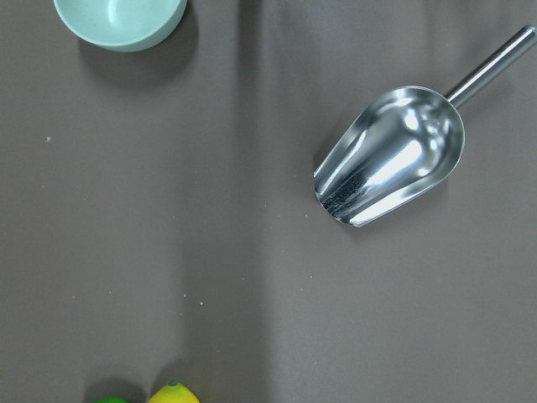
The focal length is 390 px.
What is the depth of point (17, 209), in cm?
42.9
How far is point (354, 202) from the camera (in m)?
0.38
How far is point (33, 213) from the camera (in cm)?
42.7
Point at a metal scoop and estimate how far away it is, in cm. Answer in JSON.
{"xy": [401, 147], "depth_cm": 37.6}
